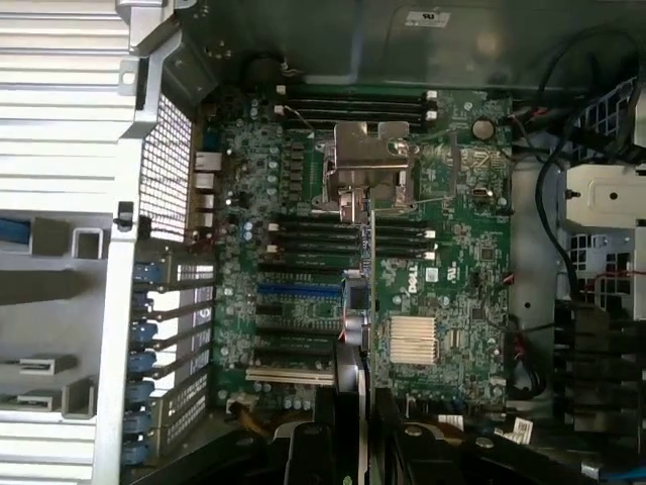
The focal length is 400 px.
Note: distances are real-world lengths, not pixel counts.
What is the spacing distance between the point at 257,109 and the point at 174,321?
222 mm

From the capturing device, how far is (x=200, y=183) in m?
0.369

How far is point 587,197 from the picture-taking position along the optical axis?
327 mm

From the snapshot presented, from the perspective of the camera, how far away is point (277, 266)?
39.1cm

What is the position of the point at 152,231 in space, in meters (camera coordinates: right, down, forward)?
(-0.116, -0.011, 0.272)

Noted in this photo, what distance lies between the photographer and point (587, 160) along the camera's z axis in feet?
1.161

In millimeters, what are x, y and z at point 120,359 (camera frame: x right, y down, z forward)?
(-123, 68, 240)

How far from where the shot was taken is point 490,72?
36.1 cm

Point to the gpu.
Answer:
(353, 333)

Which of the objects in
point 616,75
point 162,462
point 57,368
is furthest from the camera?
point 57,368

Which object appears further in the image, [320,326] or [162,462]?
[320,326]

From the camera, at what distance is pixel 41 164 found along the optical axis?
433mm

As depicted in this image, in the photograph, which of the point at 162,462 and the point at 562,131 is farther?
the point at 562,131

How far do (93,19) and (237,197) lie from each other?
10.62 inches

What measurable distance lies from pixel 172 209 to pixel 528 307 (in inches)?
13.37

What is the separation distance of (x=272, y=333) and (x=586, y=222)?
0.295 m

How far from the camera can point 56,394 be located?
39.3 centimetres

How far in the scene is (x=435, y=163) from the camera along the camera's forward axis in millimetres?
391
